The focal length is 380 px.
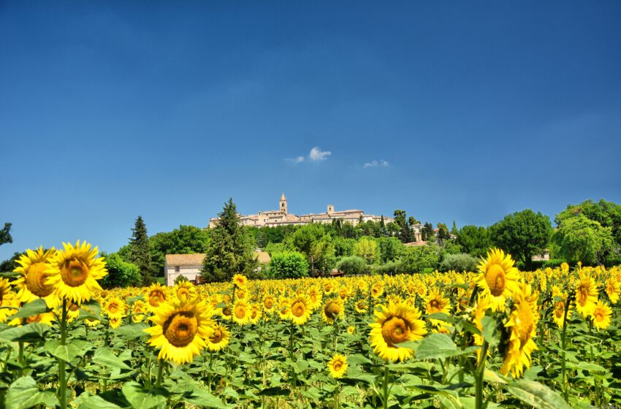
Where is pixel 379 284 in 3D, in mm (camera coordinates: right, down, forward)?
(1540, 1785, 8539)

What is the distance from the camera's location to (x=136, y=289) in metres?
14.8

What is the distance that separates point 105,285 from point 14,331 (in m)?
45.1

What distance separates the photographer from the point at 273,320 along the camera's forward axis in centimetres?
712

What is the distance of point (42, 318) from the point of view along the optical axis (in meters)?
3.05

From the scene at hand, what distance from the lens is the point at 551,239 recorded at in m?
57.2

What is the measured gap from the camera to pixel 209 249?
48031 millimetres

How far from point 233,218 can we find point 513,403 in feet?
158

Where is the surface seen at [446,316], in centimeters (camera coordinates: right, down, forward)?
(69, 57, 194)

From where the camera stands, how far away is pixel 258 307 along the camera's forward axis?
6531mm

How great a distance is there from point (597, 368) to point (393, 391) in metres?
1.95

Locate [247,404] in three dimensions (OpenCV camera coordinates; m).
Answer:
(-0.80, 2.52, 4.83)

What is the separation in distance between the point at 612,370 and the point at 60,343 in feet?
16.4

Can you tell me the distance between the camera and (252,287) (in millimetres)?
13977

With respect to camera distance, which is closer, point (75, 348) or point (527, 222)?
point (75, 348)

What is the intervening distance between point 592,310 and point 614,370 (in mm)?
628

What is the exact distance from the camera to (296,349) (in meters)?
6.25

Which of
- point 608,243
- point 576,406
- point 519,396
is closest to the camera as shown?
point 519,396

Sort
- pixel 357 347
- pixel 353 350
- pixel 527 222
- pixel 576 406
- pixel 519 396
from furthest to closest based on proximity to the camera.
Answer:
pixel 527 222 → pixel 353 350 → pixel 357 347 → pixel 576 406 → pixel 519 396

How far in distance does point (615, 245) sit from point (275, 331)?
59.2m

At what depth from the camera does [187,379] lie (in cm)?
334

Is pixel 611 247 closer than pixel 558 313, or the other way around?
pixel 558 313

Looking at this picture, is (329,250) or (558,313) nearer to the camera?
(558,313)
